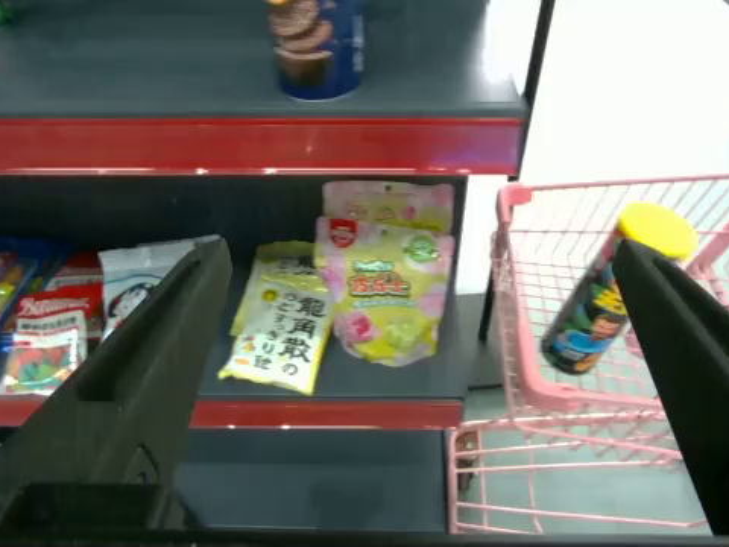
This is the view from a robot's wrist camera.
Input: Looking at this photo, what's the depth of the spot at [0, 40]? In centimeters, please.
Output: It's roughly 48.4 centimeters from the lens.
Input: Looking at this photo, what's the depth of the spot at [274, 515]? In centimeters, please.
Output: It's roughly 94.1 centimeters from the lens.
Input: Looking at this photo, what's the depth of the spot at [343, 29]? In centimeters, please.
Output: It's roughly 33.2 centimeters from the lens.
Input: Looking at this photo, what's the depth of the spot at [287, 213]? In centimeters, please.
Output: It's roughly 81.7 centimeters from the lens.
